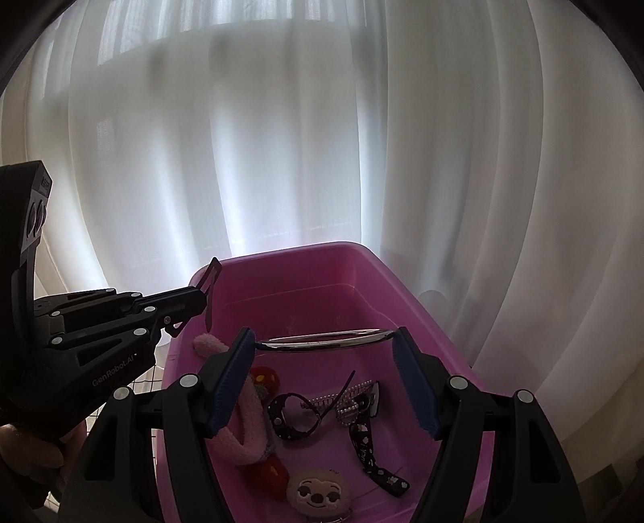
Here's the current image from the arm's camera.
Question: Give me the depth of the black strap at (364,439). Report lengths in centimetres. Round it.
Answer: 29 cm

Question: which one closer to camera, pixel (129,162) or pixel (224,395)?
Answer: pixel (224,395)

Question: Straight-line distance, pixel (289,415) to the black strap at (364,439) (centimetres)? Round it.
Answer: 12 cm

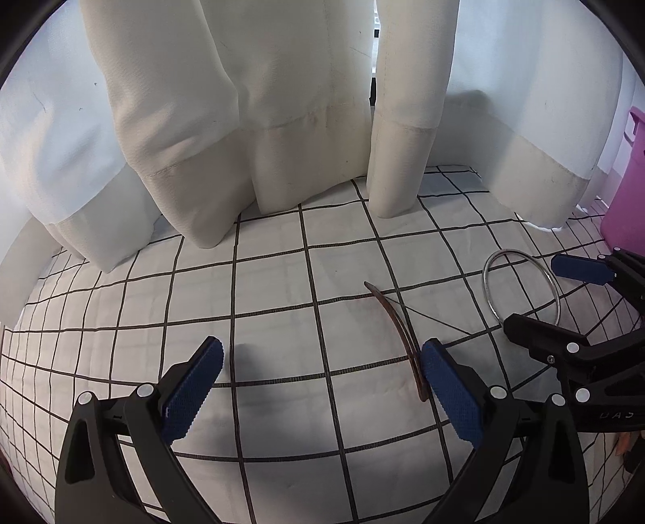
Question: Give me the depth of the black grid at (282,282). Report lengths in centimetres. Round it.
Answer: 14 cm

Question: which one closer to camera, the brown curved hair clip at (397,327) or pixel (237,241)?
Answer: the brown curved hair clip at (397,327)

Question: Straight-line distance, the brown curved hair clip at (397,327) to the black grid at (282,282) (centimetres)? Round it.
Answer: 7 cm

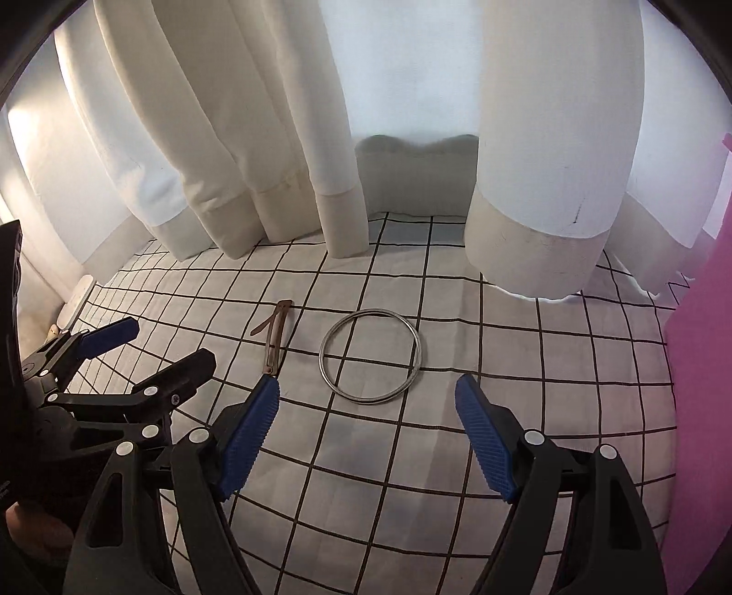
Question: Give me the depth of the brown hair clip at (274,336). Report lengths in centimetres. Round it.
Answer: 22 cm

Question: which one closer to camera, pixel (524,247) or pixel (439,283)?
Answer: pixel (524,247)

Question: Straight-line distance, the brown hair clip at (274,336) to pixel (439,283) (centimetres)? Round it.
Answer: 14 cm

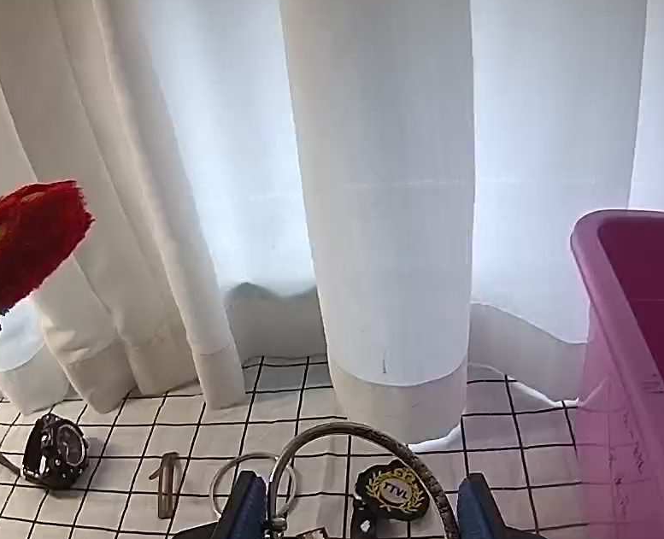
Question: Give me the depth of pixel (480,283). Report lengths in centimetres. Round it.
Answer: 44 cm

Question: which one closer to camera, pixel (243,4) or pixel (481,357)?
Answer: pixel (243,4)

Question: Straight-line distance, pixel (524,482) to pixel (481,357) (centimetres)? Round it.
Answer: 14 cm

